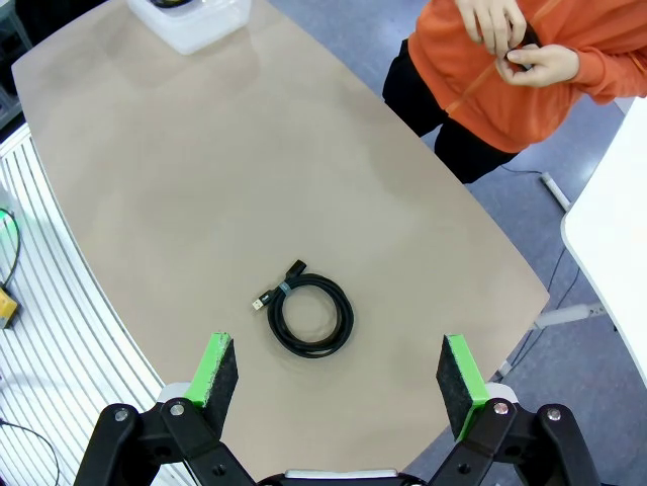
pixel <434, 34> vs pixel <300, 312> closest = pixel <300, 312>
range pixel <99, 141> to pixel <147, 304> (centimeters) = 32.1
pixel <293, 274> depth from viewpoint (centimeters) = 53.7
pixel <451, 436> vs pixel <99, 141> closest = pixel <99, 141>
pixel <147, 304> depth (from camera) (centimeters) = 50.2
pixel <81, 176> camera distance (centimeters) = 53.9
